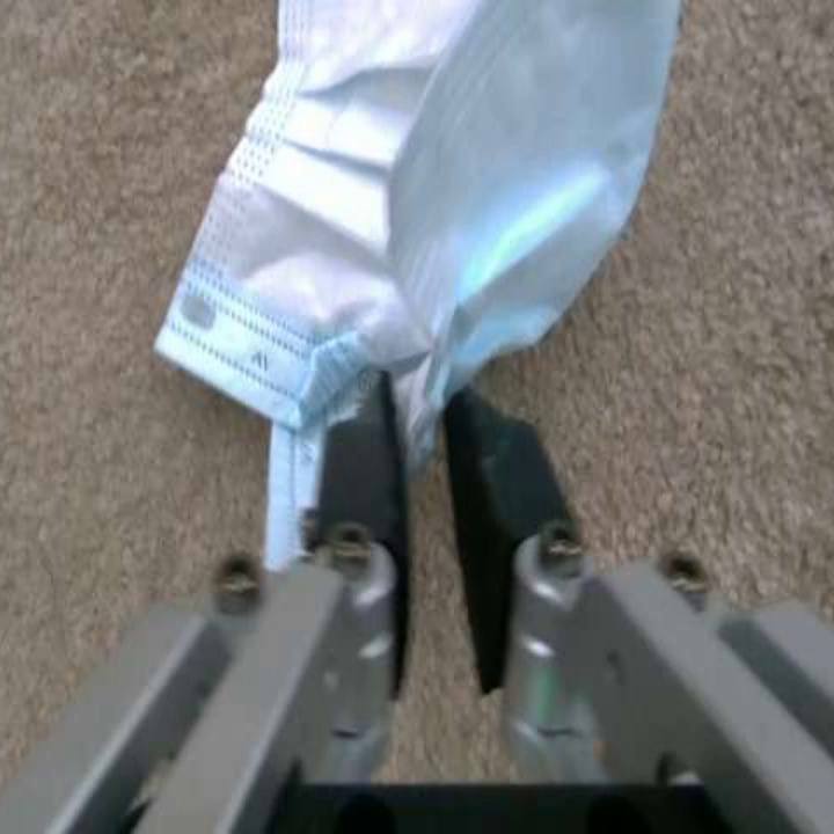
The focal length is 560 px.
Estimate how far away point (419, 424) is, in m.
0.12
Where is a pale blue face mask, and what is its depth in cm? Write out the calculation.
Pixel: (345, 239)
Endpoints: (216, 188), (560, 314)
Size in the image = sqrt((560 - 216)^2 + (314 - 188)^2) = 366 px
Actual size: about 7.9 cm
Depth = focal length * actual size / size in the image = 560 * 7.9 / 366 = 12.1 cm
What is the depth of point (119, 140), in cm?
14.2
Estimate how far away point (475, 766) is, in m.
0.14
